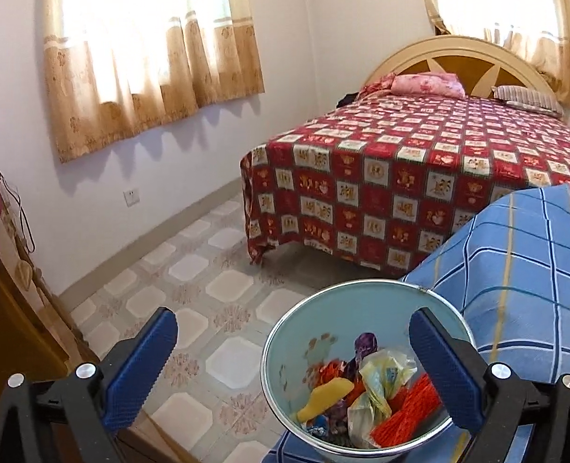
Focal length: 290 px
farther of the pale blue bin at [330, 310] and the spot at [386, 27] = spot at [386, 27]
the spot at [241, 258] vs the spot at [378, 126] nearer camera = spot at [378, 126]
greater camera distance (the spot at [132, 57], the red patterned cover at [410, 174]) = spot at [132, 57]
